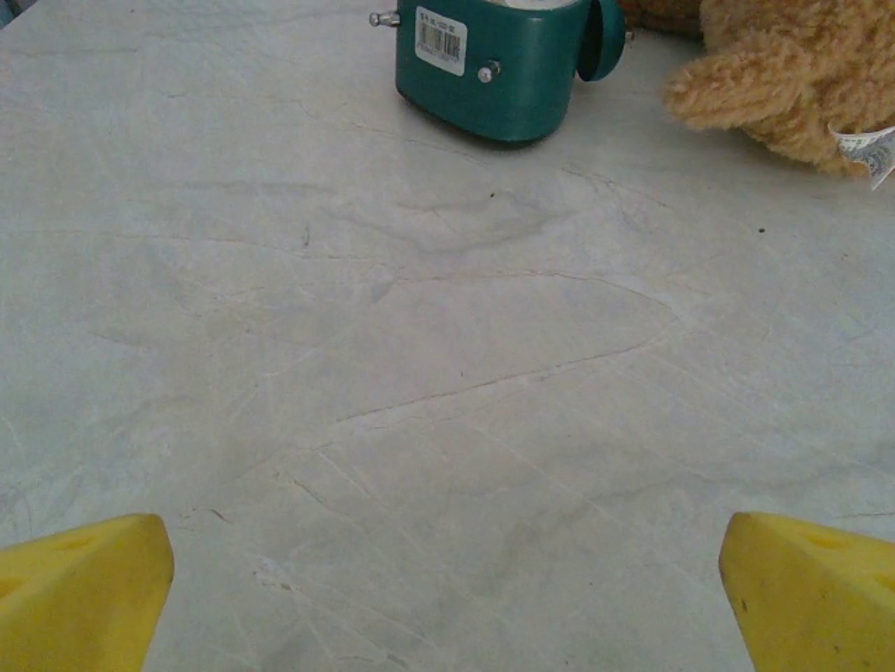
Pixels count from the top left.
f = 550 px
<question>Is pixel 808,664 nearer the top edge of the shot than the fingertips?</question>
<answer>No</answer>
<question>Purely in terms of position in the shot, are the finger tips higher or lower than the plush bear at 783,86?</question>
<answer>Lower</answer>
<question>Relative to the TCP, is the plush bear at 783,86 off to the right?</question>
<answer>Yes</answer>
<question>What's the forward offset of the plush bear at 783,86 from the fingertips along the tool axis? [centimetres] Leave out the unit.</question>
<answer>14</answer>
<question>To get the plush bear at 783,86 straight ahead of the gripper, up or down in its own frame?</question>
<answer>up</answer>
